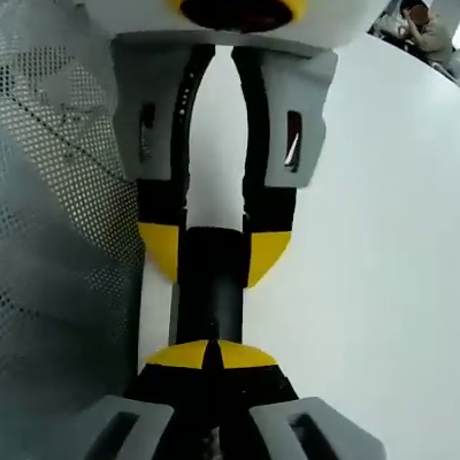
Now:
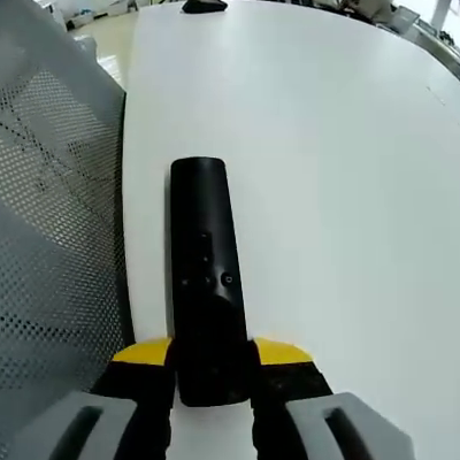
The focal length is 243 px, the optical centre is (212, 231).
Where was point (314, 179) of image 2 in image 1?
[344, 269]
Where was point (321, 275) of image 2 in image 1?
[320, 369]
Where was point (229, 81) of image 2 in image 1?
hidden
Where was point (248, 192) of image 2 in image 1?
[276, 275]
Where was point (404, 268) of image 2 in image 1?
[398, 369]
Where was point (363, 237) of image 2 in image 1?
[372, 337]
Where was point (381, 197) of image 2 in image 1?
[402, 294]
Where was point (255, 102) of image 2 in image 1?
hidden
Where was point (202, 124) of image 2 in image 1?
hidden
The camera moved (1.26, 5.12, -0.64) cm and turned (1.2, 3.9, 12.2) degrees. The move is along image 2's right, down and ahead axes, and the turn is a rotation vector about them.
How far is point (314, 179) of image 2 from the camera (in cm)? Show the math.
Match in image 1: (344, 269)
Lens distortion: too large to triangulate
Depth by eye ≈ 17.1 cm
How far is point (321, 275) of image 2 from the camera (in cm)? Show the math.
Match in image 1: (320, 369)
Lens distortion: too large to triangulate
Depth by eye ≈ 14.1 cm
